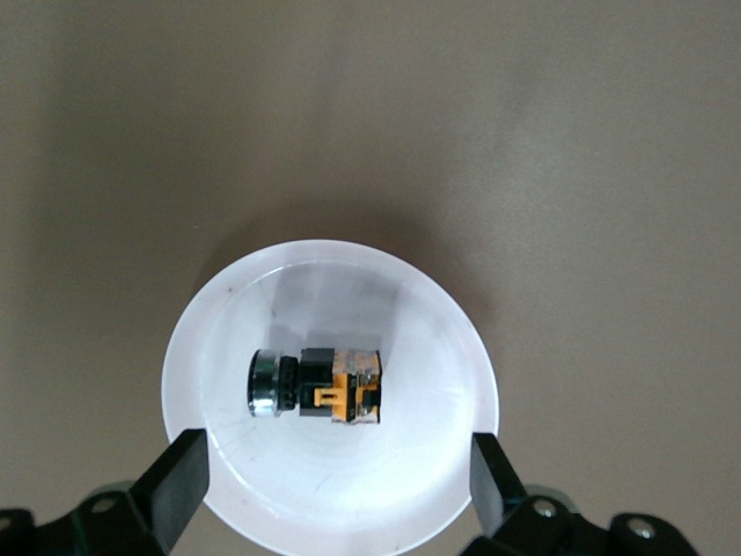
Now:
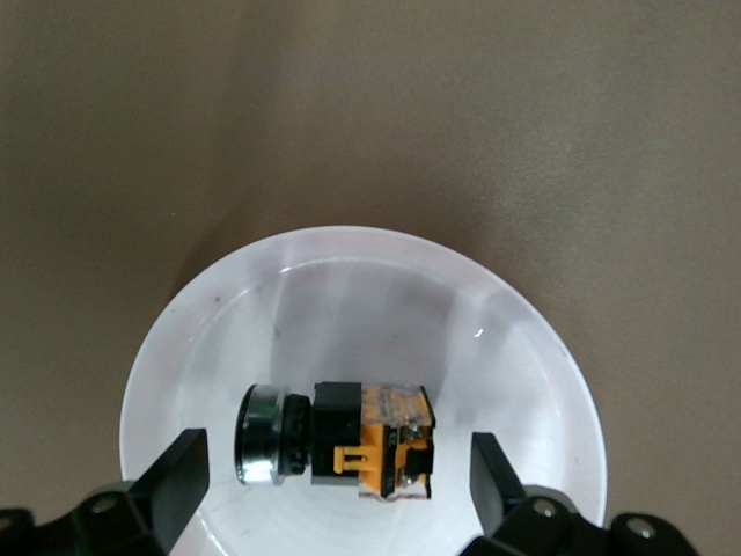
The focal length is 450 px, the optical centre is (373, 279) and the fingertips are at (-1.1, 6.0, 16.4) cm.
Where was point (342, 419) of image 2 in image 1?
[319, 371]
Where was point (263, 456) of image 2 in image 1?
[267, 396]
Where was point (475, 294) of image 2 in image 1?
[413, 287]
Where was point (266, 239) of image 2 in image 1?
[264, 249]
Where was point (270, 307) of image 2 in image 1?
[268, 295]
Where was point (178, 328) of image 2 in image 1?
[202, 311]
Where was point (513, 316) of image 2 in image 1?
[439, 303]
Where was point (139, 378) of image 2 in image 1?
[176, 345]
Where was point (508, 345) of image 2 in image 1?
[436, 322]
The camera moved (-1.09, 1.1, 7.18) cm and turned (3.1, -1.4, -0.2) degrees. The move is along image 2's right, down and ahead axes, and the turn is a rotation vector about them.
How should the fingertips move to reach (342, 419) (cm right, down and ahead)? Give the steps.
Match in image 1: (319, 371)
Lens distortion: small
Corrected for the turn = (319, 371) rotated by (-3.1, 1.4, 0.2) degrees = (329, 396)
Disparity in y = 396 - 419 = -23 px
Pixels from centre = 396 - 279 = 117 px
Depth = (focal length * move down - pixels from centre * move ahead) / disparity = (450 * 1.1 - 117 * 7.18) / (-23) = (495 - 840.06) / (-23) = -345.06 / (-23) = 15.0 cm
Right of the camera = (x - centre x) * depth / focal length = (342 - 373) * 15.0 / 450 = -1.0 cm
Down from the camera = (y - centre y) * depth / focal length = (419 - 279) * 15.0 / 450 = 4.7 cm
From the fingertips = (right, down, depth) - fingertips = (-1.0, 4.7, 15.0) - (-1.1, 6.0, 16.4) = (0.1, -1.3, -1.4) cm
Would closing now pinch that exact spot? maybe
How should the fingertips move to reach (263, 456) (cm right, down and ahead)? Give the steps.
Match in image 1: (267, 396)
Lens distortion: small
Corrected for the turn = (267, 396) rotated by (-3.1, 1.4, 0.2) degrees = (277, 421)
Disparity in y = 421 - 456 = -35 px
Pixels from centre = 421 - 279 = 142 px
Depth = (focal length * move down - pixels from centre * move ahead) / disparity = (450 * 1.1 - 142 * 7.18) / (-35) = (495 - 1019.56) / (-35) = -524.56 / (-35) = 15.0 cm
Right of the camera = (x - centre x) * depth / focal length = (263 - 373) * 15.0 / 450 = -3.7 cm
Down from the camera = (y - centre y) * depth / focal length = (456 - 279) * 15.0 / 450 = 5.9 cm
From the fingertips = (right, down, depth) - fingertips = (-3.7, 5.9, 15.0) - (-1.1, 6.0, 16.4) = (-2.6, -0.1, -1.4) cm
Would closing now pinch that exact spot? maybe
